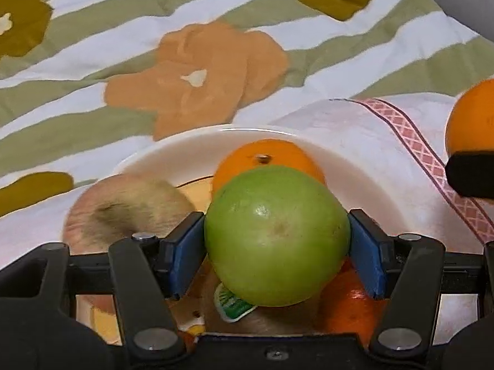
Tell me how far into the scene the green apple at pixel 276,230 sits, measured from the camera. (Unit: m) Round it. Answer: 0.12 m
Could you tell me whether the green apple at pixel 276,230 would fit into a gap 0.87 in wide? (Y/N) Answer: N
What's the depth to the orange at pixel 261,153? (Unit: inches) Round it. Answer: 8 in
